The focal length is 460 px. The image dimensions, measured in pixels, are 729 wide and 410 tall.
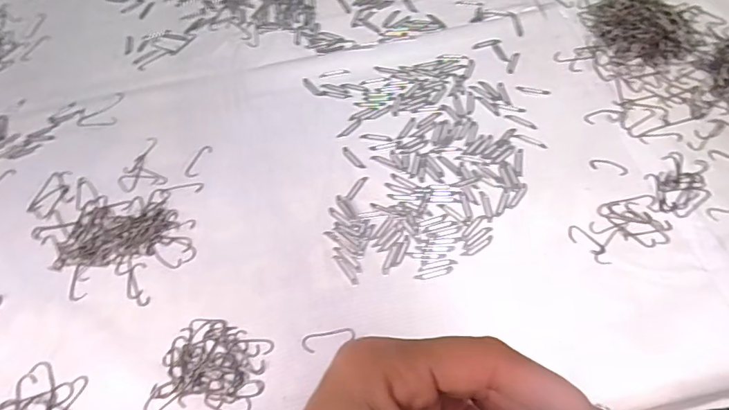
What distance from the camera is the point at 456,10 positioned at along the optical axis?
555 millimetres

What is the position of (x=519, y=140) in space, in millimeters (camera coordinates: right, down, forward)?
(154, -64, 454)

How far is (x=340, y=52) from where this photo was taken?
0.529 meters

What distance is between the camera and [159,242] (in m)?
0.420

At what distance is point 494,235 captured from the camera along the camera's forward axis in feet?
1.329

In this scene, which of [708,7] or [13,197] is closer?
[13,197]

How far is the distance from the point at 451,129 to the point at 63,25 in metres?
0.510

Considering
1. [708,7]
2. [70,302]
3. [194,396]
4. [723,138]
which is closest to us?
[194,396]

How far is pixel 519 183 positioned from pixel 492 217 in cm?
4.6

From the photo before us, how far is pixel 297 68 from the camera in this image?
521 mm

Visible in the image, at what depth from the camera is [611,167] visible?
0.433 meters

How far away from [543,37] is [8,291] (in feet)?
1.946

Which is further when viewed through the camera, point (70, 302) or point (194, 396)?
point (70, 302)

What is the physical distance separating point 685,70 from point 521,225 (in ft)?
0.880

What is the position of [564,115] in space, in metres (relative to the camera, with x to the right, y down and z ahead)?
(0.203, -0.091, 0.466)

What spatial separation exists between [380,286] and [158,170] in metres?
0.256

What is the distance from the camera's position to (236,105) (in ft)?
1.635

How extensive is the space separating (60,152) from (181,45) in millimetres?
185

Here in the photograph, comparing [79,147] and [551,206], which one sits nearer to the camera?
[551,206]

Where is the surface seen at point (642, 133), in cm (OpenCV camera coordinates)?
(27.4, -7.1, 45.0)

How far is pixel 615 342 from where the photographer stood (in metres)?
0.357

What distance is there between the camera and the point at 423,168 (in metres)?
0.446

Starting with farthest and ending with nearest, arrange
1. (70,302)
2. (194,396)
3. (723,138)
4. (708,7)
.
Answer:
(708,7), (723,138), (70,302), (194,396)
